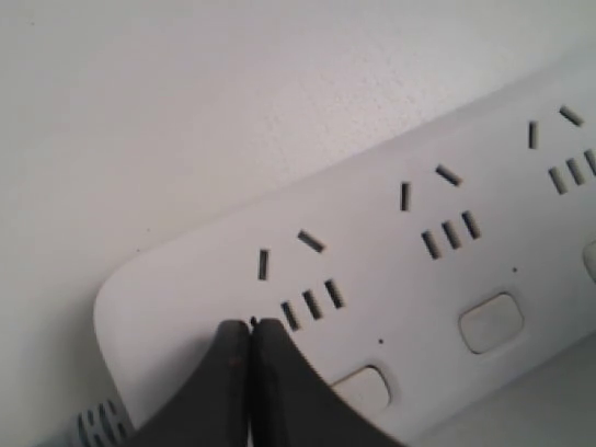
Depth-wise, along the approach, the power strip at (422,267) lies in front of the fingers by 1.1 inches.
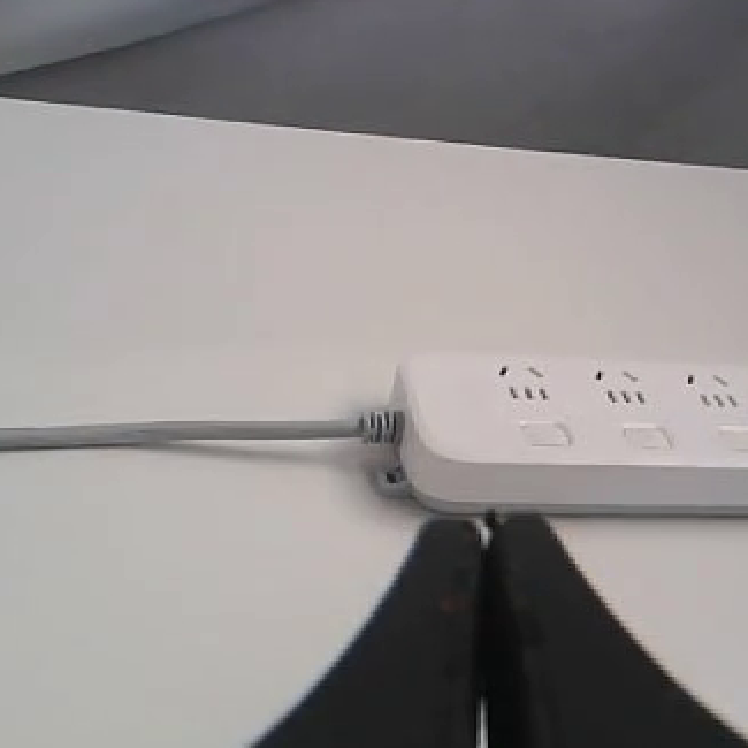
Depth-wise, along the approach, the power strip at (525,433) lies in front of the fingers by 10.9 inches.
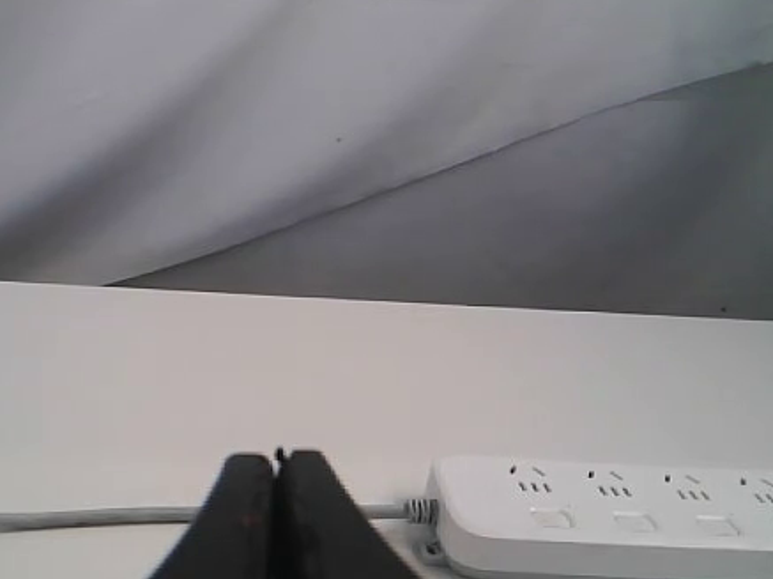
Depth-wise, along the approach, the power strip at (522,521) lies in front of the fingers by 10.1 inches.
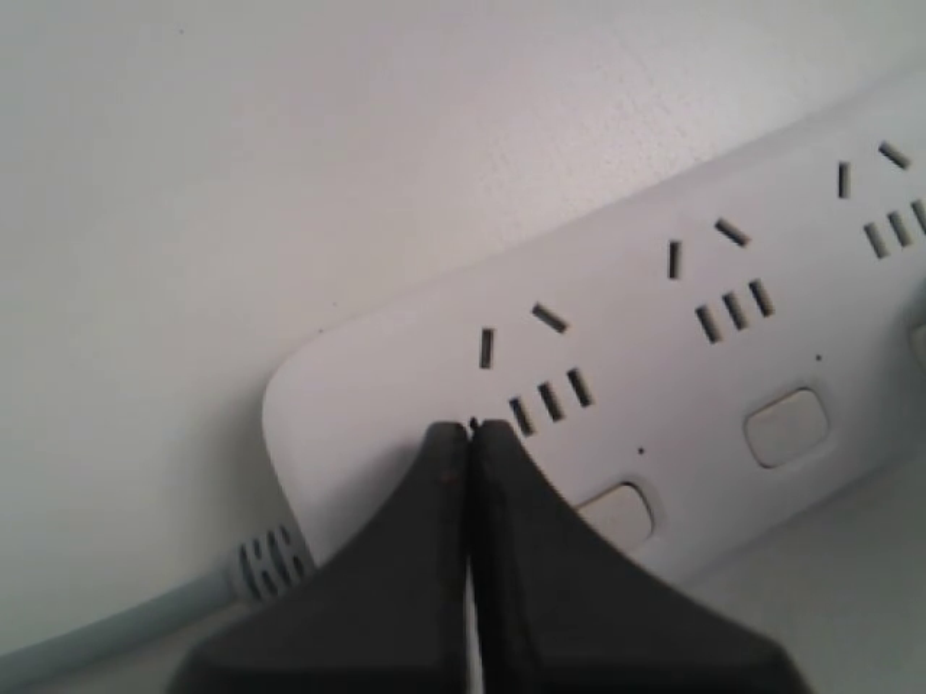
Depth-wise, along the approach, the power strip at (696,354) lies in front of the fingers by 1.1 inches.
